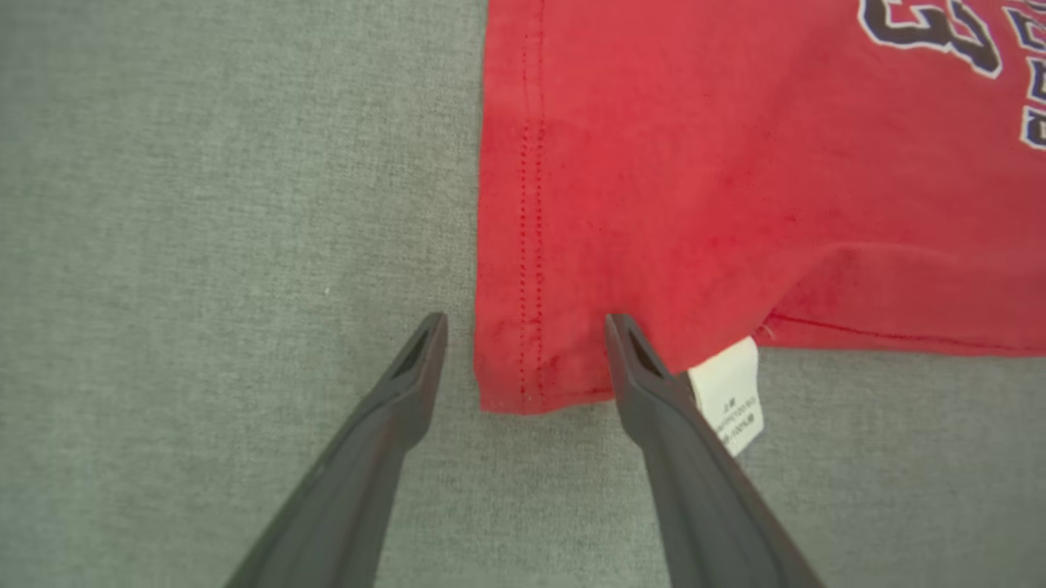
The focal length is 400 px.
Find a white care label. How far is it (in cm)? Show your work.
Position in the image: (730, 393)
Opposite edges: (715, 355), (759, 434)
Span in pixels = √((759 - 715)² + (434 - 355)²) = 90 px
Physical span ≈ 2.7 cm
Depth = focal length × physical span / span in pixels = 400 × 2.7 / 90 = 12.0 cm
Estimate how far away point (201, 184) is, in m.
0.106
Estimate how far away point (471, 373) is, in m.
0.106
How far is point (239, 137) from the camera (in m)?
0.109
